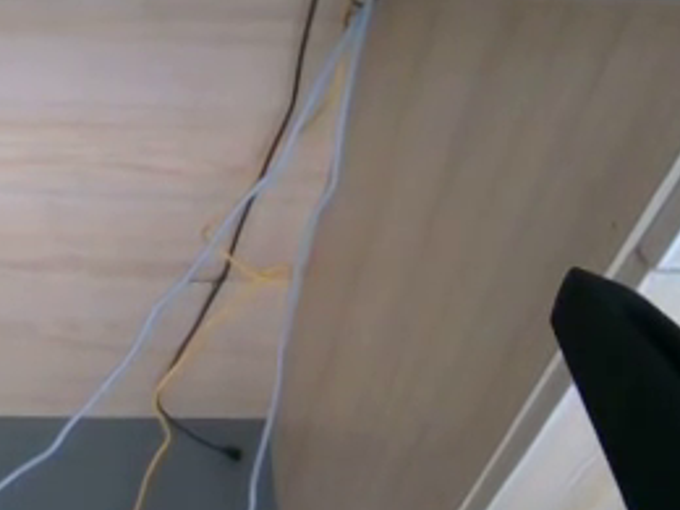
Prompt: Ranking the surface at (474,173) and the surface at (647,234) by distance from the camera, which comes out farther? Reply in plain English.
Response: The surface at (474,173) is further.

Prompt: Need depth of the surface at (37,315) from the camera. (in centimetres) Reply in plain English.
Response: It's about 105.2 centimetres away.

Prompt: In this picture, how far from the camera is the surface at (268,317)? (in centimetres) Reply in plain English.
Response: That's 110.2 centimetres.

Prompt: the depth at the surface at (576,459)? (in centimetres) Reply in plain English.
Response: It's 52.1 centimetres away.

